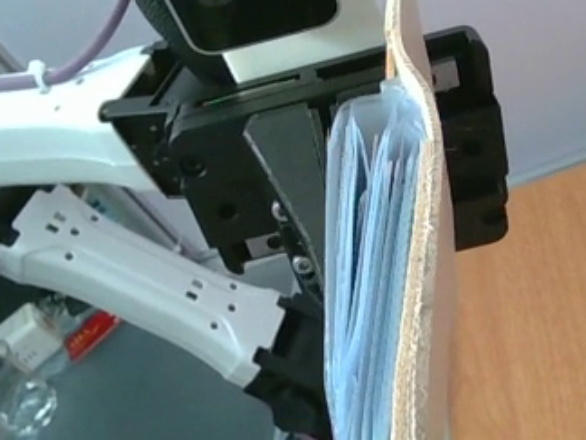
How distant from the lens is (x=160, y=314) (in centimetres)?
50.6

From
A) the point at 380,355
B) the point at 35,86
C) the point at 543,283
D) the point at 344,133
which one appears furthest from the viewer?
the point at 543,283

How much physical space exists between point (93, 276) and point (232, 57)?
313 mm

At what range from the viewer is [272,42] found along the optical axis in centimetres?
21.8

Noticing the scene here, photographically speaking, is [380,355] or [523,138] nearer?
[380,355]

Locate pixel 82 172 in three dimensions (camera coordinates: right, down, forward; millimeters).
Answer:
(-110, -25, 390)

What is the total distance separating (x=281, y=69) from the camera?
0.736 feet

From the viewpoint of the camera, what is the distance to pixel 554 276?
0.615 metres

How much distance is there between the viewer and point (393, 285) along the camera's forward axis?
0.093 metres

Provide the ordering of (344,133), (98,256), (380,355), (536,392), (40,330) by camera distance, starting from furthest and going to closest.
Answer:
(40,330) → (536,392) → (98,256) → (344,133) → (380,355)

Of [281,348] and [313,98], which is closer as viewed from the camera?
[313,98]

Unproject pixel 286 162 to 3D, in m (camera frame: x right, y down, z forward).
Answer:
(-0.001, -0.015, 0.191)

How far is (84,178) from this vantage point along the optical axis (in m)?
0.394

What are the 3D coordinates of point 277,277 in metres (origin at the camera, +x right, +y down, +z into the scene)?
(-0.014, 0.058, 0.722)

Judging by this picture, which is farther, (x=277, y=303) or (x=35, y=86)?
(x=277, y=303)

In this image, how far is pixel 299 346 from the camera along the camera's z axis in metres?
0.517

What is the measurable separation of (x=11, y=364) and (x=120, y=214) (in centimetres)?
23.7

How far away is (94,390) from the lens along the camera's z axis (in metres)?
0.861

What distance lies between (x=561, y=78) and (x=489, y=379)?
32.0 cm

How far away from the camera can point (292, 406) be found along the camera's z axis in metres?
0.518

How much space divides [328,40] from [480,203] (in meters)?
0.070

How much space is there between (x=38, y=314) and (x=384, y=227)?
3.007ft
